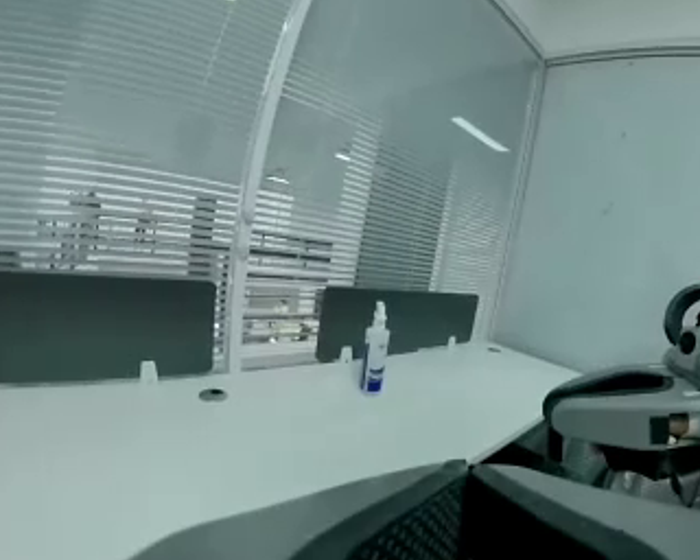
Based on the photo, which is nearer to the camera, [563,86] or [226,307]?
[226,307]

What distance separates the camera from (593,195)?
1.199 metres

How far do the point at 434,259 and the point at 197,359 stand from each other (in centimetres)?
88.4

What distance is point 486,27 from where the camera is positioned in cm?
119.7

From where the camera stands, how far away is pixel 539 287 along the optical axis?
1397mm

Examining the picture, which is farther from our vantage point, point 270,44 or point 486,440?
point 270,44

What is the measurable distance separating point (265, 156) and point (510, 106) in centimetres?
120.2

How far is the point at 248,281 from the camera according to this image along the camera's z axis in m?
0.927

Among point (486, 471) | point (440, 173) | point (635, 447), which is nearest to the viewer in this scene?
point (486, 471)

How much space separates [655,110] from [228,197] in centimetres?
170.2

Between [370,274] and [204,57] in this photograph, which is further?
[370,274]

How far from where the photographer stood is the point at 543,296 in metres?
1.372

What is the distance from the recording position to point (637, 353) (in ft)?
3.246

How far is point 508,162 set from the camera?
143.9 centimetres

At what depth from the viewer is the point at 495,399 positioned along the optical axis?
90.5 centimetres

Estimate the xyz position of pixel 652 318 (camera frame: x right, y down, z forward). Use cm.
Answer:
(119.9, 14.4, 95.0)

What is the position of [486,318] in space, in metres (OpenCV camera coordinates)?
(0.671, 0.190, 1.537)

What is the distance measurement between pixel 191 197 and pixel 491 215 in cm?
120.5

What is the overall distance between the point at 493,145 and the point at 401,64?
23.14 inches

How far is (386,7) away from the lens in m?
0.968

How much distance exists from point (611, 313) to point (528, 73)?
131.6cm

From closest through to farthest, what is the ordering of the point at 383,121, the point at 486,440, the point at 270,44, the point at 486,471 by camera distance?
the point at 486,471 < the point at 486,440 < the point at 270,44 < the point at 383,121

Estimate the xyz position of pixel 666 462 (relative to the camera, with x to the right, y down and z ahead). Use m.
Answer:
(0.204, 0.127, 0.134)
